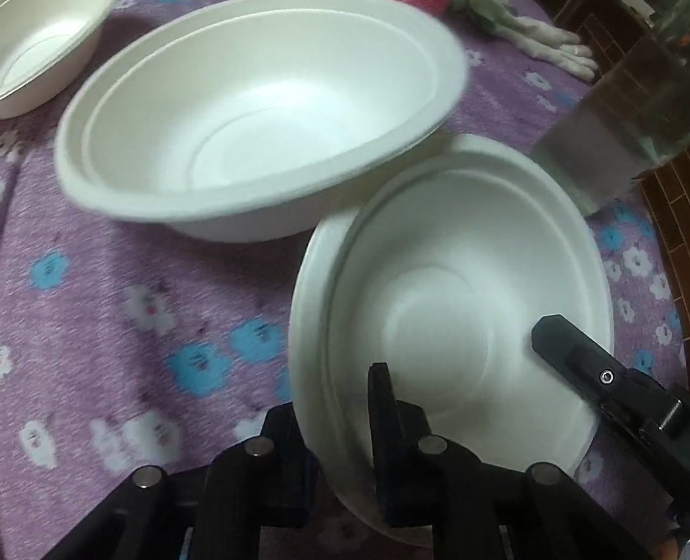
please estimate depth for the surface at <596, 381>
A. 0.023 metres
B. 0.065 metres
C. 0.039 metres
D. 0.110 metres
D.

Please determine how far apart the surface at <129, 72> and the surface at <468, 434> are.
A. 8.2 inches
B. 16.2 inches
A.

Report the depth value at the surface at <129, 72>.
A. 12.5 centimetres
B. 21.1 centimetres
A.

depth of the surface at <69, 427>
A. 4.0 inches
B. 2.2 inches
A.

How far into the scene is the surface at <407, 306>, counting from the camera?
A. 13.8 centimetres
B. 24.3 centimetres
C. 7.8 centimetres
A.

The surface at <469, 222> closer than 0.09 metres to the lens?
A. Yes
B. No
B.

